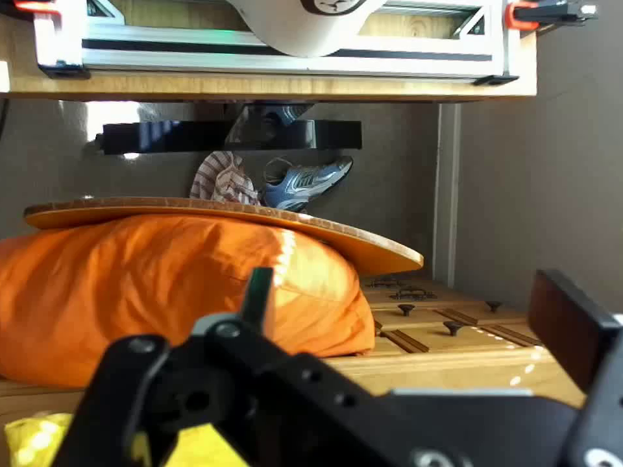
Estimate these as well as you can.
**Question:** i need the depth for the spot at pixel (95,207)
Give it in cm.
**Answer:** 47.0 cm

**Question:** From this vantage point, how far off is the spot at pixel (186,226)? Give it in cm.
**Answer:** 43.2 cm

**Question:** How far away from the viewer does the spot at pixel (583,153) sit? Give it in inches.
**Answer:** 34.6 in

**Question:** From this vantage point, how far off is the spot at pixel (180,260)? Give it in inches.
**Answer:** 15.8 in

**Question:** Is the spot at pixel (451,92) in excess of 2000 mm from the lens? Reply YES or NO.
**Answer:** NO

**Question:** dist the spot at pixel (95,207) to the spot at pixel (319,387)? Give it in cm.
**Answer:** 44.2 cm

